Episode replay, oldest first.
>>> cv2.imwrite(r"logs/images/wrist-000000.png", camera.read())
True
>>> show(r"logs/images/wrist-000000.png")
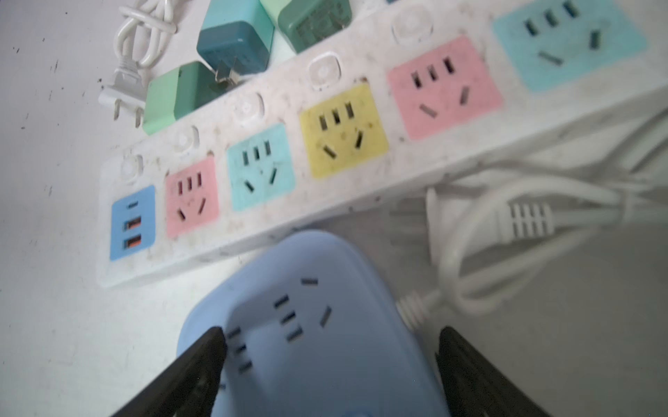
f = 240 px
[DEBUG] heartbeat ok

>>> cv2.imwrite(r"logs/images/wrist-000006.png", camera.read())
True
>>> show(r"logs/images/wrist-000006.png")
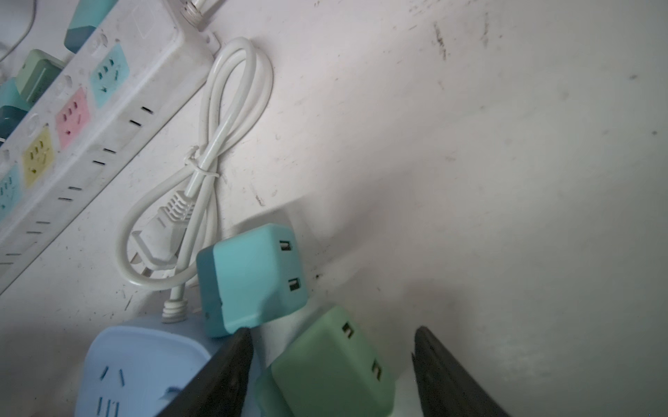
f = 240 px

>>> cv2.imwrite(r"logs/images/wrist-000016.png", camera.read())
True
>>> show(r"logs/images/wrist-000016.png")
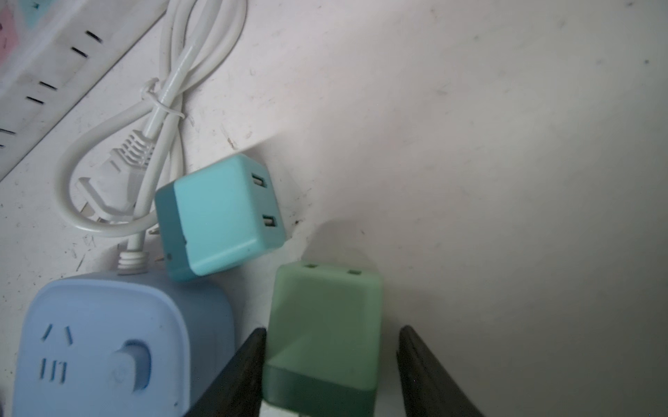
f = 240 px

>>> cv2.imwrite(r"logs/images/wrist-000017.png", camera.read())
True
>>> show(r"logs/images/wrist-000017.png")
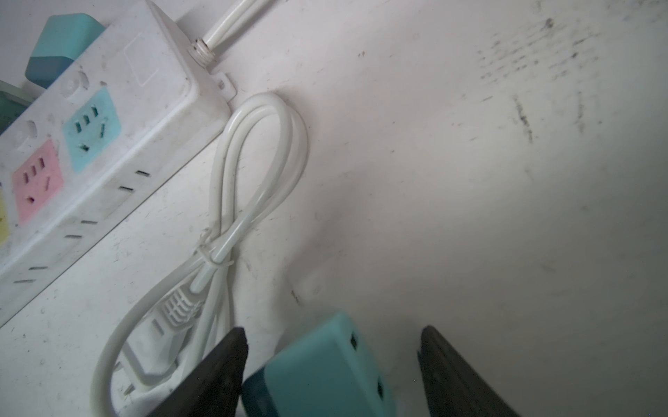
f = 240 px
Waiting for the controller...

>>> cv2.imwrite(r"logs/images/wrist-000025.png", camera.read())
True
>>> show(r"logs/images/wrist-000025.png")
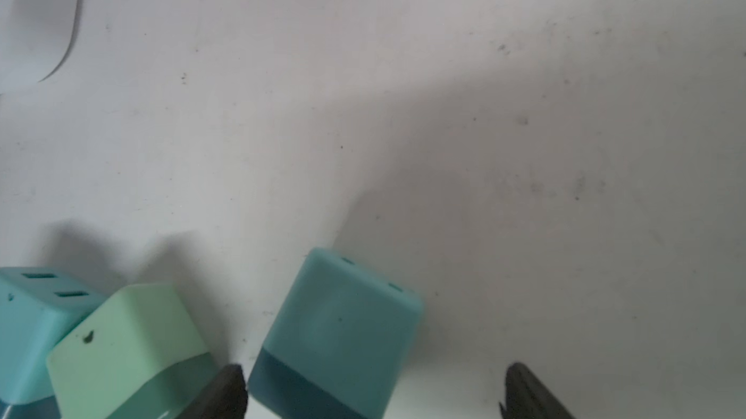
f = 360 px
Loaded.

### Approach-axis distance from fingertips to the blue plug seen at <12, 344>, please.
about 2.9cm

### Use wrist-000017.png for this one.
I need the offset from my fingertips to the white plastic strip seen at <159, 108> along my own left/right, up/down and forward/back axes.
left by 8.2cm, up by 7.6cm, forward by 6.0cm

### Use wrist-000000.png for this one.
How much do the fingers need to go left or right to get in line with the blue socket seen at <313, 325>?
left by 0.6cm

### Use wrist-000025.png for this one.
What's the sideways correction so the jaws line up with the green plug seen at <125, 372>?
left by 7.9cm

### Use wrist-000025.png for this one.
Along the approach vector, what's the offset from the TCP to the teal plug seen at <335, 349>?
about 1.1cm

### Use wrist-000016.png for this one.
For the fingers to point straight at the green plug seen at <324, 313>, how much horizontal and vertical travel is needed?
left by 0.2cm, up by 2.1cm

